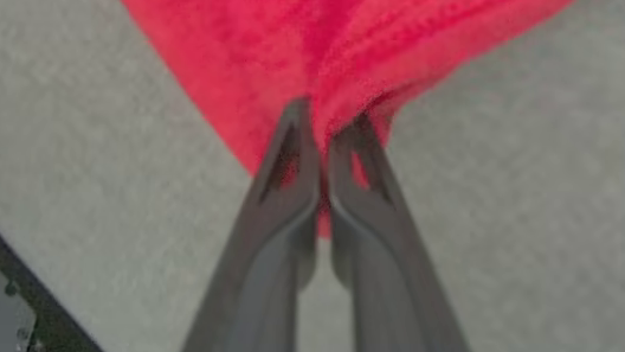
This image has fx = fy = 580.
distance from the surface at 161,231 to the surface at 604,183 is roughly 14.8 centimeters
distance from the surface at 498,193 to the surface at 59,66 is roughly 15.4 centimeters
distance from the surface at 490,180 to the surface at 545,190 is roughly 1.8 centimeters
